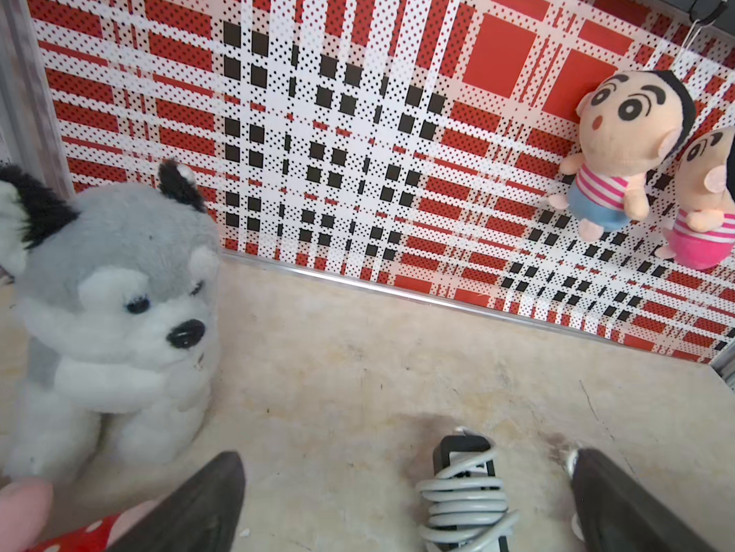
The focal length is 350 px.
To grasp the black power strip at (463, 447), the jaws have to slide right.
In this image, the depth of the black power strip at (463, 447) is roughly 322 millimeters.
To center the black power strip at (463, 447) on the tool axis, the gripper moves 53 millimeters right and 193 millimeters down.
